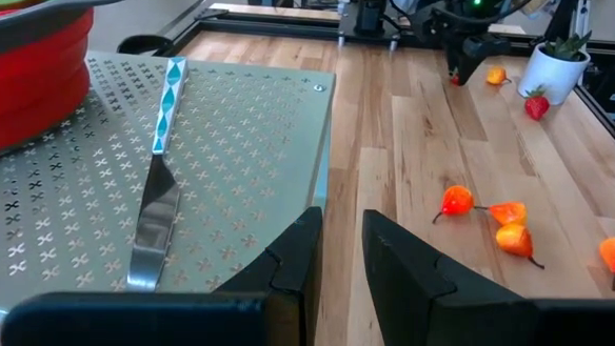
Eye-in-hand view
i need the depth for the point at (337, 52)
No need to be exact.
69 cm

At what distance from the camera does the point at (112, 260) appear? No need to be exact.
16 cm

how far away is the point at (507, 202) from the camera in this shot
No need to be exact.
36 cm

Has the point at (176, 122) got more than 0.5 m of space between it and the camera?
No

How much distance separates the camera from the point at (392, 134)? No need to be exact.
48 cm

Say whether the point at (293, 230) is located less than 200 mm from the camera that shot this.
Yes

